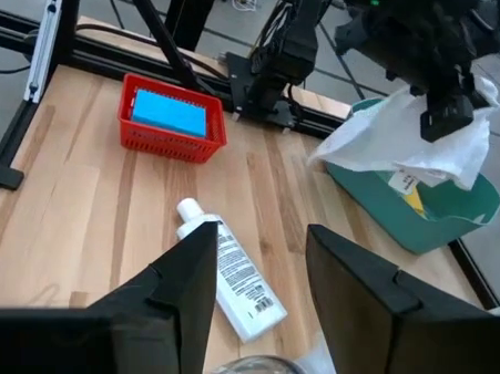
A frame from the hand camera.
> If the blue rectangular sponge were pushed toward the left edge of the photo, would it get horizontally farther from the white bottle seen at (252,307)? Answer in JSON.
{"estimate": "yes"}
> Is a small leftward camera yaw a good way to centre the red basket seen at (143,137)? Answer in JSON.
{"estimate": "yes"}
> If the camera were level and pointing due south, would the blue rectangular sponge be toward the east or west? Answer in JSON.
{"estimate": "east"}
